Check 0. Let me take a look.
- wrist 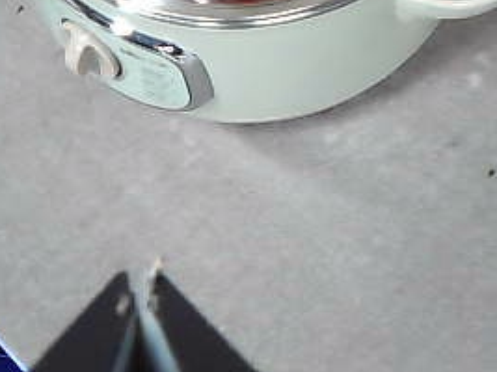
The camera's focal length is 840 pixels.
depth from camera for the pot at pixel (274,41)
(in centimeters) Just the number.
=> 38.0
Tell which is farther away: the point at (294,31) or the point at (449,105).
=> point at (449,105)
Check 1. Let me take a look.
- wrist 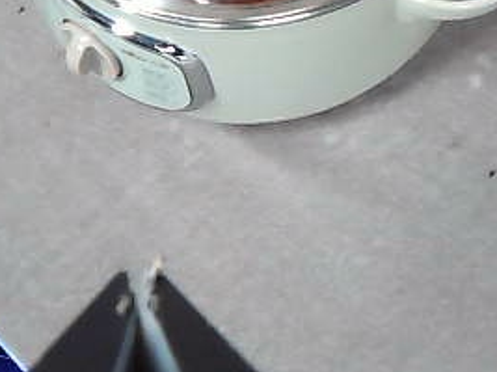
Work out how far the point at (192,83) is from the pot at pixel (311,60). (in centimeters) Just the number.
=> 5.8
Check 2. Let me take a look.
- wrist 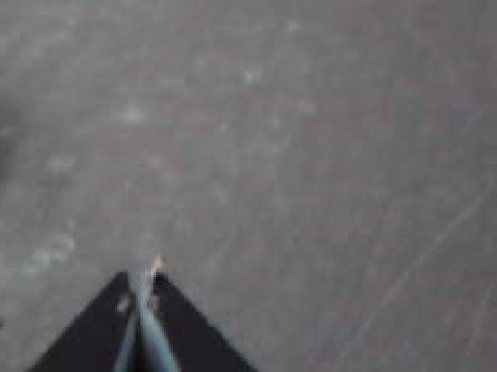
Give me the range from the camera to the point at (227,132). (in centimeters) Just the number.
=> 48.0
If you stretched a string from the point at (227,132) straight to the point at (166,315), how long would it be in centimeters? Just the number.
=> 37.1
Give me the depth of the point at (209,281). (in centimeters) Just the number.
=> 37.2
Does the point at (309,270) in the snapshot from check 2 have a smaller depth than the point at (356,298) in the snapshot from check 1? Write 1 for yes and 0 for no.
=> 1
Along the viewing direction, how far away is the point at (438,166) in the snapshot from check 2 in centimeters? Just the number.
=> 44.8
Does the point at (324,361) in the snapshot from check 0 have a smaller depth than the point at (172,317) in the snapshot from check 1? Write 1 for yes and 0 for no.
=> 0
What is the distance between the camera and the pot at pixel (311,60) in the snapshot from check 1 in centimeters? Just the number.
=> 40.4
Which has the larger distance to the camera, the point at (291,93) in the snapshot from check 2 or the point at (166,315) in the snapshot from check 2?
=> point at (291,93) in the snapshot from check 2
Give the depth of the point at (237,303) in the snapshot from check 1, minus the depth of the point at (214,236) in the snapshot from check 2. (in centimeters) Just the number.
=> 7.0
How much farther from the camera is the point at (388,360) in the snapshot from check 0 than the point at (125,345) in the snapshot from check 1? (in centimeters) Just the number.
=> 35.0
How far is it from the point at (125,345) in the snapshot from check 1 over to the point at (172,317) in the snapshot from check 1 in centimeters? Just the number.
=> 1.0
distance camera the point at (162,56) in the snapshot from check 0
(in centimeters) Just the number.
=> 39.2
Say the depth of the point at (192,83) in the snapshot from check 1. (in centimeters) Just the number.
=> 41.0
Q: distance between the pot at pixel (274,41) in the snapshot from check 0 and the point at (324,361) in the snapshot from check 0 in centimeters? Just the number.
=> 17.7
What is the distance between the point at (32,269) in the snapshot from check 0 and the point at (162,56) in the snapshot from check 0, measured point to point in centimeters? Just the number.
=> 16.0
